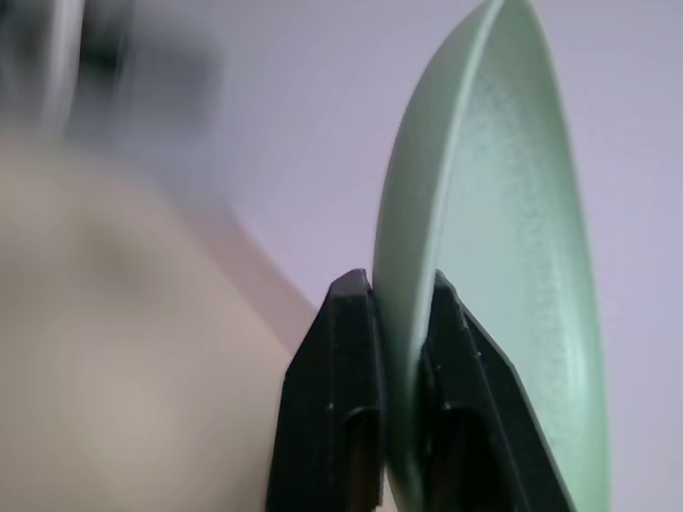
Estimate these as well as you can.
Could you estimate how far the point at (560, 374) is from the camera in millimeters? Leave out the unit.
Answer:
198
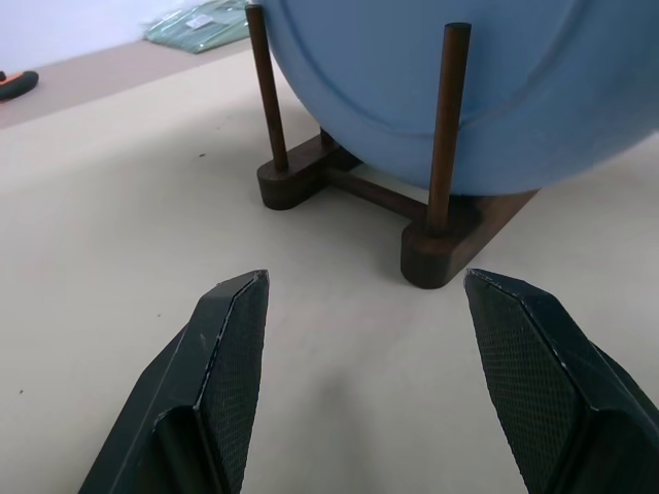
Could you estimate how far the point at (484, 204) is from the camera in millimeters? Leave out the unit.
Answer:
180
